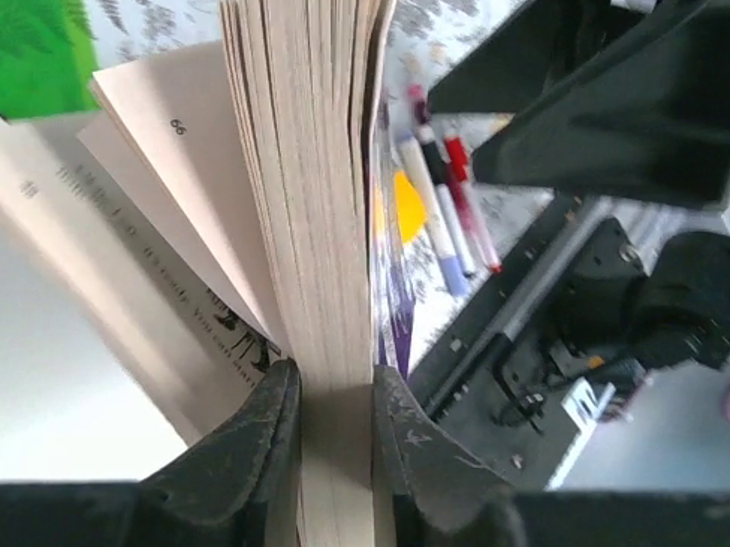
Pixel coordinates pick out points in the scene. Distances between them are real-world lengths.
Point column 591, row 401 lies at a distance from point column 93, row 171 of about 50.2cm.
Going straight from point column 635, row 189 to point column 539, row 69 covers 10.1cm.
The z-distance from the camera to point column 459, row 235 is 47.1cm.
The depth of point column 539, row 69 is 29.1cm.
